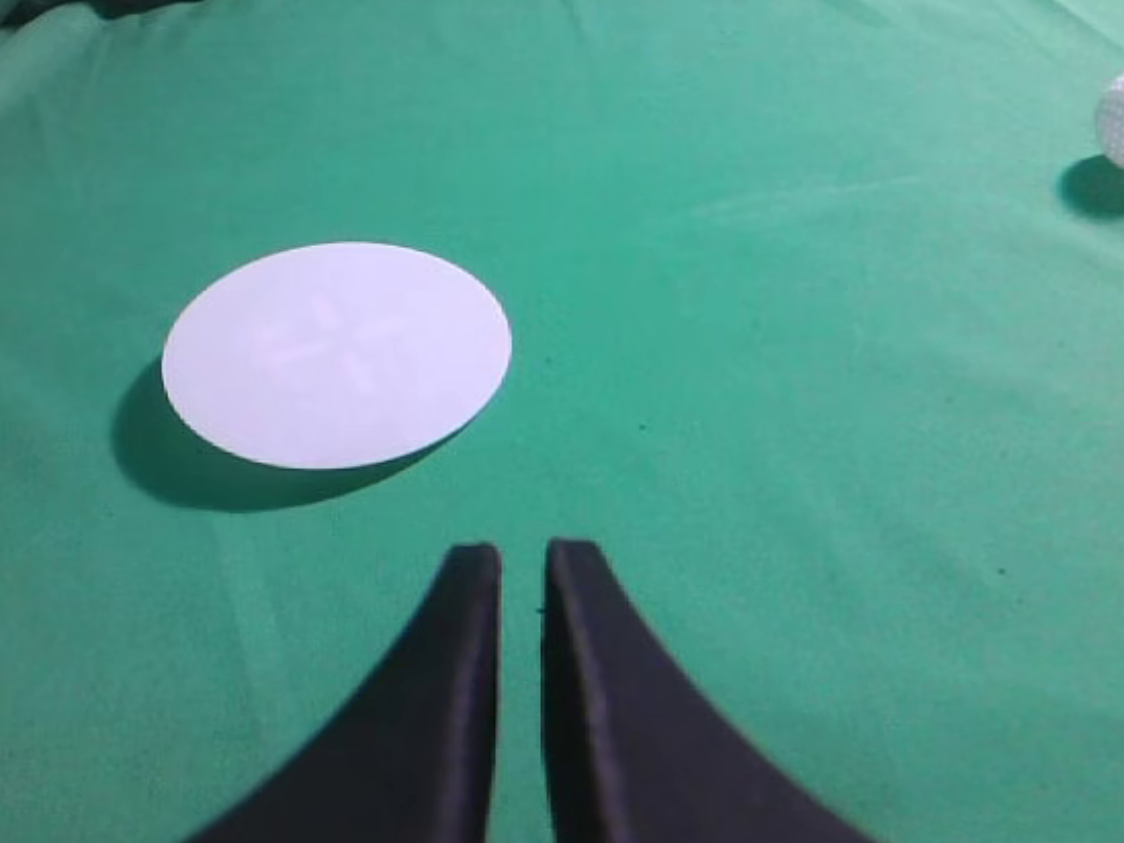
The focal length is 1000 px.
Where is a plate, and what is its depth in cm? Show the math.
Location: (338, 355)
Edges: (161, 366), (511, 344)
Apparent size = √((511 − 161)² + (366 − 344)²) = 351 px
Physical size ≈ 11.8 cm
Depth = focal length × physical size ÷ apparent size = 1000 × 11.8 ÷ 351 = 33.6 cm
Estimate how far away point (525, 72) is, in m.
0.52
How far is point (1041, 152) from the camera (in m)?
0.40
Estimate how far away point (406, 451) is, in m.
0.31
